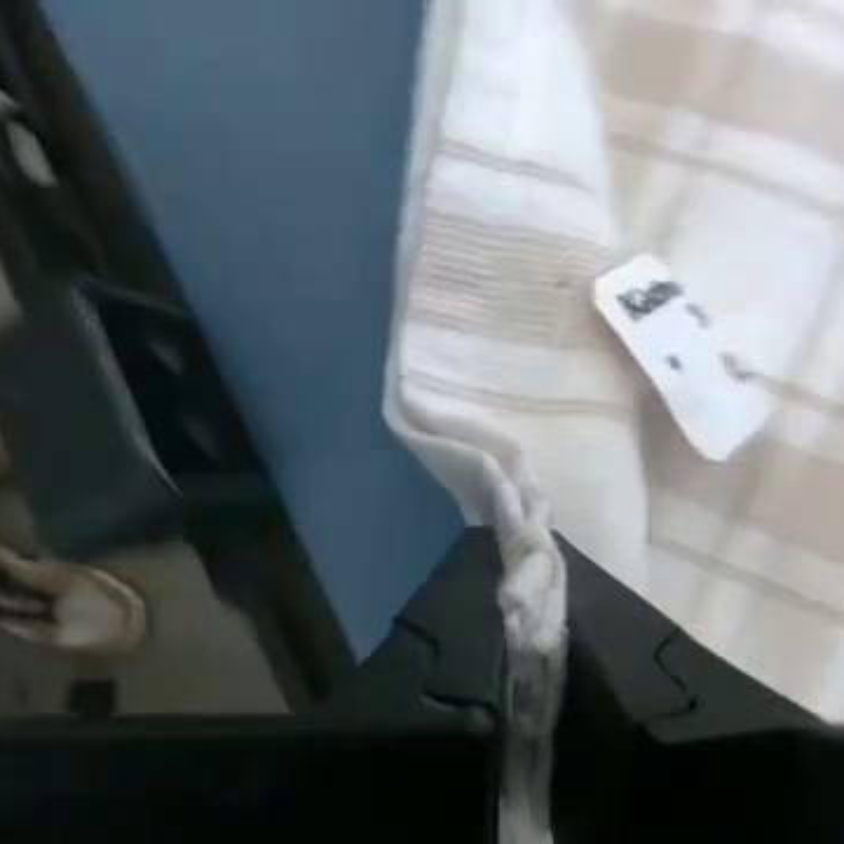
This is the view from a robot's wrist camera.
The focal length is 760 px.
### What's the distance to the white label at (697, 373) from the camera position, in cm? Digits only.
15.4

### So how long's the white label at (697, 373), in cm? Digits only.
4.4

